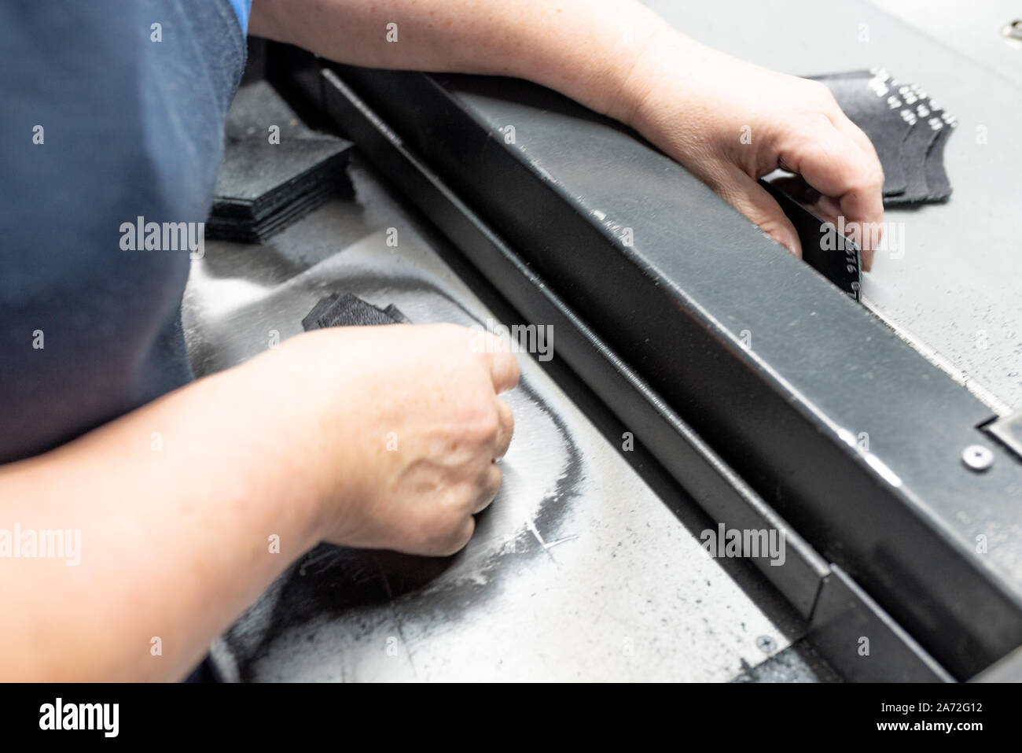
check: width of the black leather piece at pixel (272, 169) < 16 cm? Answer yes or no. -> Yes.
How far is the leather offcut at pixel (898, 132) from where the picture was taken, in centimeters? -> 73.6 cm.
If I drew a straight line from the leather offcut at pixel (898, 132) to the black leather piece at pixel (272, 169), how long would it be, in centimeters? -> 40.5 cm.
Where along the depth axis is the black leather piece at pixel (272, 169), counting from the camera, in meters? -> 0.714 m.
